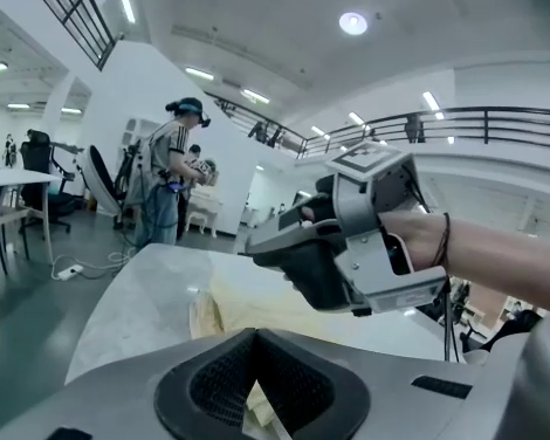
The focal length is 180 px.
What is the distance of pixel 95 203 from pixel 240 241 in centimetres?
309.7

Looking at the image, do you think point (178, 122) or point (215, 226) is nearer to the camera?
point (178, 122)

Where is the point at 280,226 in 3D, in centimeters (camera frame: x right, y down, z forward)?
(0.5, 0.6, 17.5)

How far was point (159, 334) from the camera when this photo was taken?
0.188 meters

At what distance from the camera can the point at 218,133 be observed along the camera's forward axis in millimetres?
3522

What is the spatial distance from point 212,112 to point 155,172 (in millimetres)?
3179

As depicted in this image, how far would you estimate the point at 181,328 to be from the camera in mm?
218

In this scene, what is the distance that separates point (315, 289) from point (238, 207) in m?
3.993

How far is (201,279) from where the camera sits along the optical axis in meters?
0.387

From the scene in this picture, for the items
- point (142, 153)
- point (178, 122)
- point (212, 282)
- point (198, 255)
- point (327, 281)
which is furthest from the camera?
point (178, 122)

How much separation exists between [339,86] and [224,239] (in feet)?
19.336

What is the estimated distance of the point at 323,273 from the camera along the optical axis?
153 millimetres

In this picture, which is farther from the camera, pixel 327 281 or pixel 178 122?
pixel 178 122

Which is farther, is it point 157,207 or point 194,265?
point 157,207

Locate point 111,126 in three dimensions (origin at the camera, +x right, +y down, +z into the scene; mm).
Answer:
(-3038, -1924, 2419)

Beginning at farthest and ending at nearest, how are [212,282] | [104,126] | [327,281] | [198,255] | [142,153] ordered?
[104,126]
[142,153]
[198,255]
[212,282]
[327,281]

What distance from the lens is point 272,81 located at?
633.6 centimetres

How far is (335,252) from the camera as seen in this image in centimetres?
15.7

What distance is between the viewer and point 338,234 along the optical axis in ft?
0.502

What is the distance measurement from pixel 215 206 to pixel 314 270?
3.488 metres

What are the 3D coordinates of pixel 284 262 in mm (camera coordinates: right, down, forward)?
(11, 44, 180)

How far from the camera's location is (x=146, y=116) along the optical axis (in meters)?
2.708

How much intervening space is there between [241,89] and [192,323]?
29.755ft
